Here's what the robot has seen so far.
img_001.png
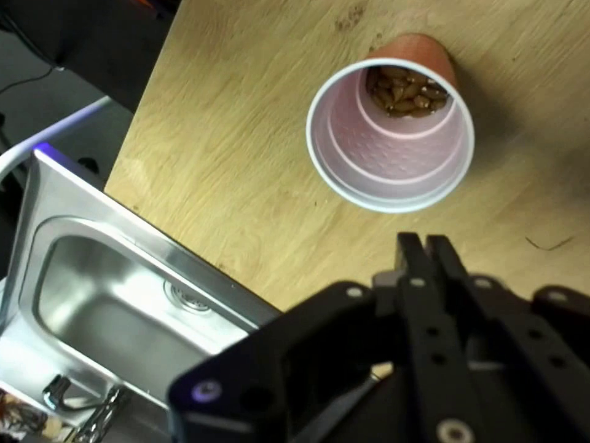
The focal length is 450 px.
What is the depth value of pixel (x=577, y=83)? 30.8cm
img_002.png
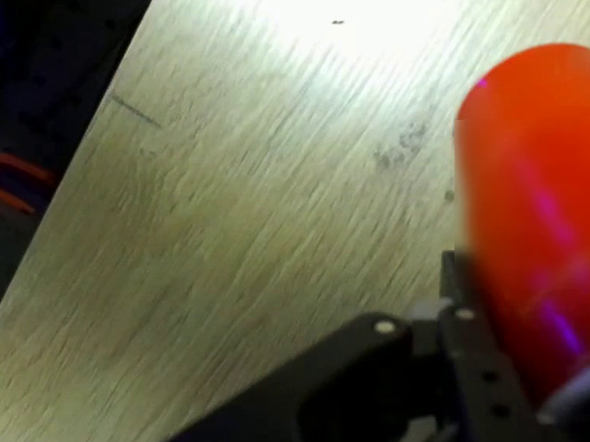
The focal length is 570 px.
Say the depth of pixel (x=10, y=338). 27.6cm
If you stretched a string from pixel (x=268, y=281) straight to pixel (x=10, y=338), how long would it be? 12.3cm
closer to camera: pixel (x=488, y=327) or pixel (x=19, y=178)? Pixel (x=488, y=327)
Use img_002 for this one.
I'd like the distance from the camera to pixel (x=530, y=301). 11.2cm
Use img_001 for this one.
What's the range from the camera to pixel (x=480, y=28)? 30.8cm
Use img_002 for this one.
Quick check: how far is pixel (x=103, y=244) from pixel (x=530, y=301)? 19.6cm
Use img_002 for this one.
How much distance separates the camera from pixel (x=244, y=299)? 24.7cm
